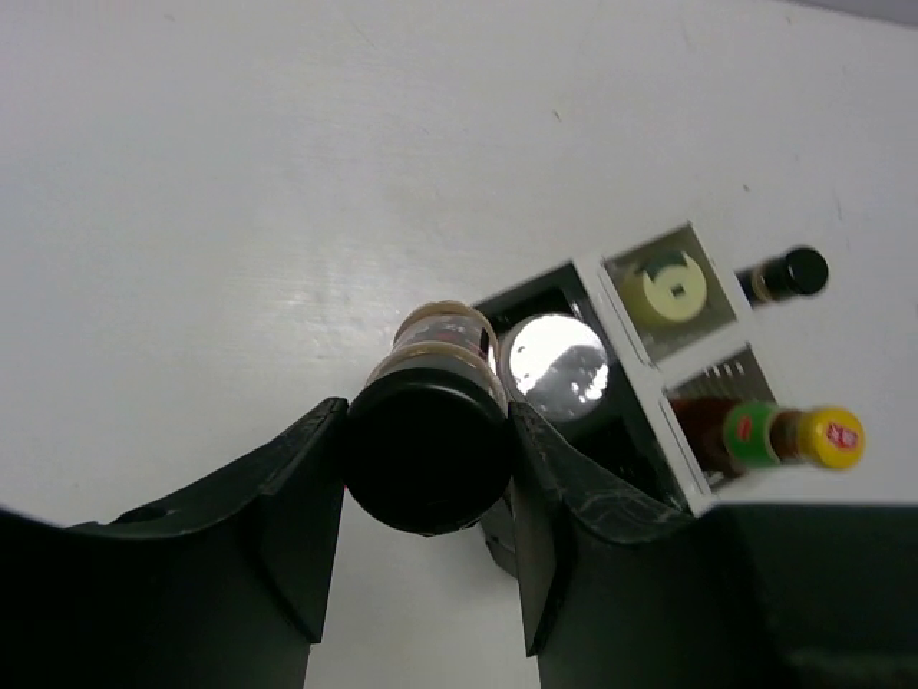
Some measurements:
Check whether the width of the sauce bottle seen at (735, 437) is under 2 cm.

Nope.

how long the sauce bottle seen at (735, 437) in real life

~10 cm.

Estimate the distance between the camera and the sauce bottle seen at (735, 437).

~33 cm.

